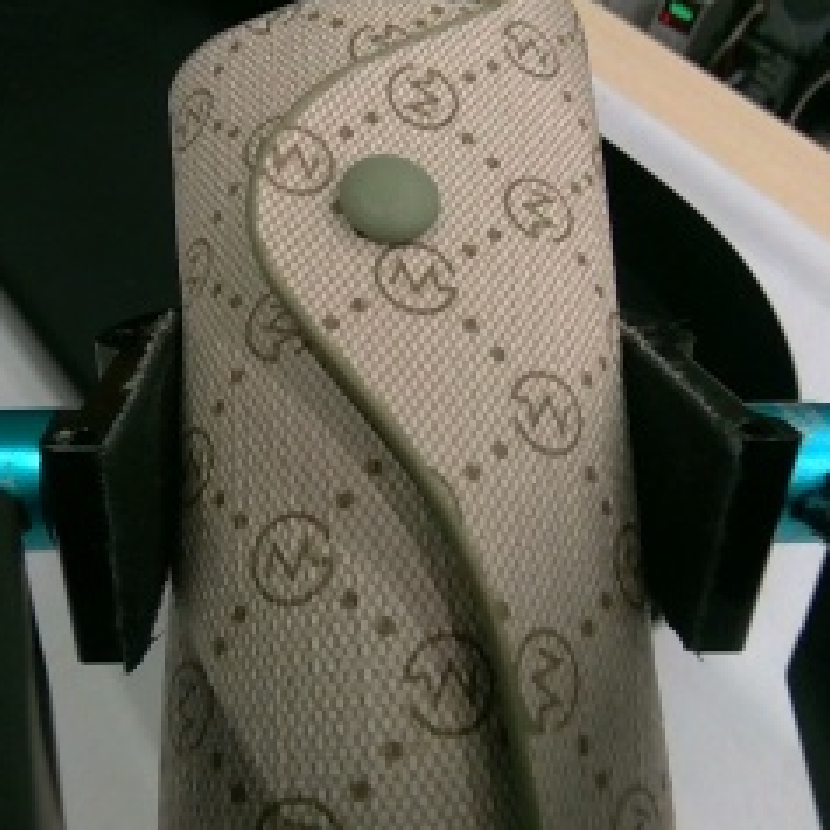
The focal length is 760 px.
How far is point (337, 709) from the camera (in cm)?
7.6
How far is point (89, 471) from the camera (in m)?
0.076
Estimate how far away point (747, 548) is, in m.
0.080
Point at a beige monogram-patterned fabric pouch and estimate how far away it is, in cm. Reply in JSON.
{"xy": [411, 667], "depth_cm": 7.7}
